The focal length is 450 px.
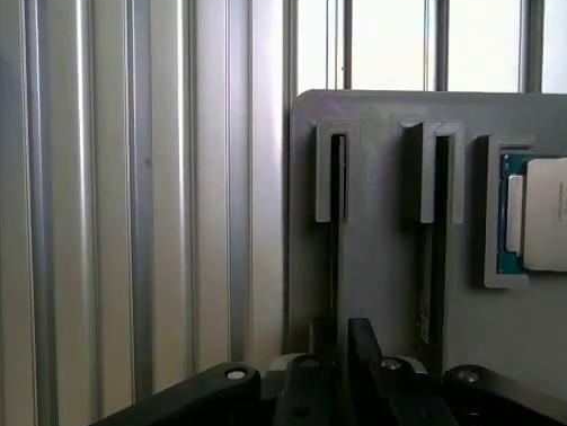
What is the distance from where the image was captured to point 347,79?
180 mm

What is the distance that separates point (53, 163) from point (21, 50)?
0.047m

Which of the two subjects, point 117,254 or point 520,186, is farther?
point 117,254

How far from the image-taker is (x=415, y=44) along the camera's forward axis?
178 millimetres

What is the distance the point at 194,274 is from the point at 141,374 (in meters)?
0.049

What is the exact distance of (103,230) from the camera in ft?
0.612

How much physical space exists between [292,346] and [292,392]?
0.300 ft

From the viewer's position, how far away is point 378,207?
0.175 m

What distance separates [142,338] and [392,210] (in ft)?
0.384

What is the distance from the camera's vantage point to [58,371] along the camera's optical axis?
0.622ft

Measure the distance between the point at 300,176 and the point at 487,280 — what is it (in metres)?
0.082

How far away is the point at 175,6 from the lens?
180 mm

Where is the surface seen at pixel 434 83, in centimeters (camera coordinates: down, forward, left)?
(-5.4, 18.0, -6.3)

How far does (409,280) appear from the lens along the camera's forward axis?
176 millimetres

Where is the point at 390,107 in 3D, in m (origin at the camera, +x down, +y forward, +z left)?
(-0.042, 0.172, -0.042)

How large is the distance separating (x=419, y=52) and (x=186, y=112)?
0.099 metres

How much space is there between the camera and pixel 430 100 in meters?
0.172

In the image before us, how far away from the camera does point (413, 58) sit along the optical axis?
17.8 cm

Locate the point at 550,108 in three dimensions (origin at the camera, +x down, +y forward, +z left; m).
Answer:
(-0.042, 0.171, -0.107)

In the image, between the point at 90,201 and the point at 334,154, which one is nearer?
the point at 334,154
